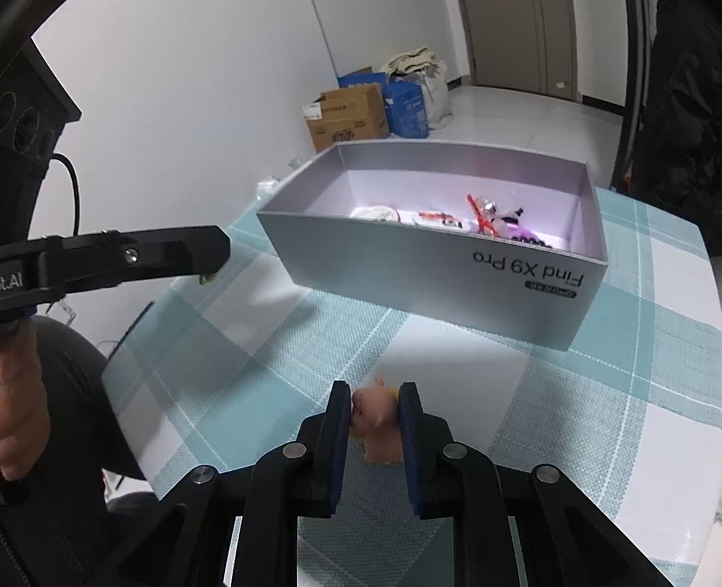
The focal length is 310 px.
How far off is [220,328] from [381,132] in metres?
1.03

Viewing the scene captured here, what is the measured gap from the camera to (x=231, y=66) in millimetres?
753

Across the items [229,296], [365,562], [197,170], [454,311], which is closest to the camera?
[365,562]

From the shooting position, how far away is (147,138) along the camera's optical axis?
0.66 metres

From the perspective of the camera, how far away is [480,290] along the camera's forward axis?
132mm

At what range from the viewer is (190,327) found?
21.4 cm

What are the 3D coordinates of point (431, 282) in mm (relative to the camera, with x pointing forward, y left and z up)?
(144, -34, 5)

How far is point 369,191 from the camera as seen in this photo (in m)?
0.24

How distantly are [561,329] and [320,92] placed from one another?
51.07 inches

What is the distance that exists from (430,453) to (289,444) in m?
0.04

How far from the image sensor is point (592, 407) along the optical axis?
10.7 centimetres

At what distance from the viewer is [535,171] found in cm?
16.0

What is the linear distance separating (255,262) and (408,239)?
15.6 centimetres

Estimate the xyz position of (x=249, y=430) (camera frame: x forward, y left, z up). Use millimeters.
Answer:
(146, 61, -73)

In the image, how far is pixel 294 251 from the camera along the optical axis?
18.2cm

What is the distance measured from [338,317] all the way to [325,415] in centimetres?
9.5

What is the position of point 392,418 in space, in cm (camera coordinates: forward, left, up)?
(10.5, -1.1, -4.5)

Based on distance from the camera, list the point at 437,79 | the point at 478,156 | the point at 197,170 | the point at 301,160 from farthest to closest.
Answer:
the point at 437,79 → the point at 301,160 → the point at 197,170 → the point at 478,156

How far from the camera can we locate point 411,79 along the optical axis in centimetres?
112.4

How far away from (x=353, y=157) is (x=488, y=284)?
0.15 m

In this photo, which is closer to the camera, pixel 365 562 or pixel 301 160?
pixel 365 562

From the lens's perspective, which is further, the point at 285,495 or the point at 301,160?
the point at 301,160
